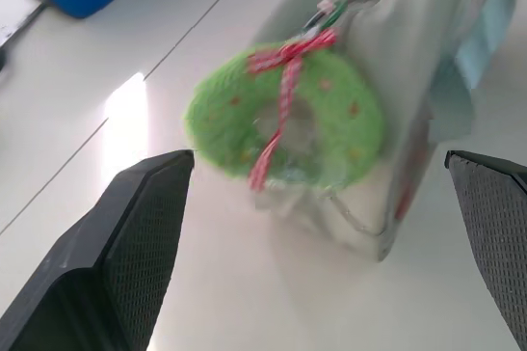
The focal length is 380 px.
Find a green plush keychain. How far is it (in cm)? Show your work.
Pixel: (300, 69)
Opposite edges: (210, 161), (365, 83)
Apparent size = √((365 − 210)² + (161 − 83)²) = 174 px
Actual size ≈ 6.8 cm
Distance = focal length × actual size / apparent size = 380 × 6.8 / 174 = 14.9 cm
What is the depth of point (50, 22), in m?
0.436
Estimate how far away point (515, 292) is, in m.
0.074
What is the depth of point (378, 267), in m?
0.231
